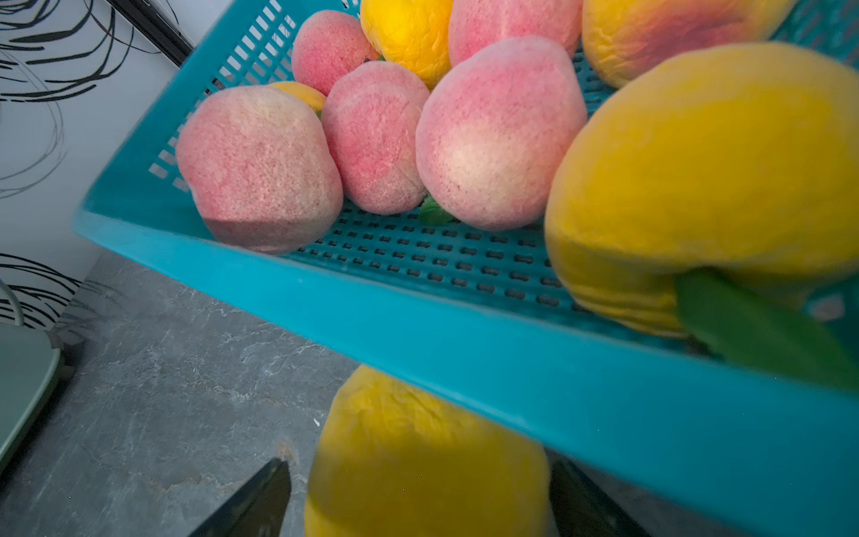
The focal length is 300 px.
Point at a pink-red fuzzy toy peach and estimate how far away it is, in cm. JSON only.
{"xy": [257, 168], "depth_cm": 13.0}
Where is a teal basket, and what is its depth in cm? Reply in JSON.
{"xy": [556, 368], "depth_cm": 3.7}
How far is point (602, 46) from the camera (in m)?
0.136
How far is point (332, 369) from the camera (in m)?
0.180
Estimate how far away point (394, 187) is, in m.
0.165
